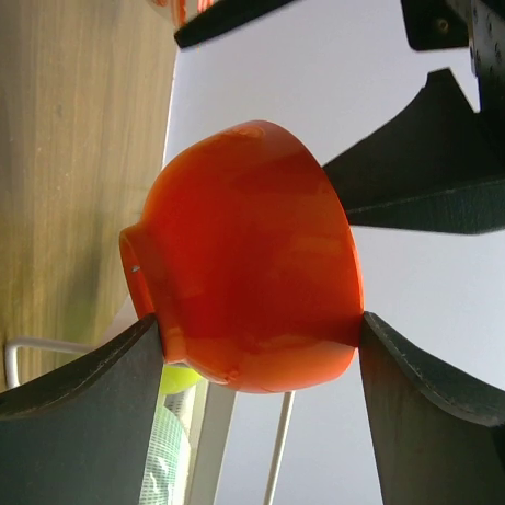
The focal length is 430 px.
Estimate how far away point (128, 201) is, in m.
0.419
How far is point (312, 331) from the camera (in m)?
0.134
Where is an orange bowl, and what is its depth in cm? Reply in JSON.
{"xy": [238, 252], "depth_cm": 13.2}
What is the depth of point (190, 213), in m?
0.137
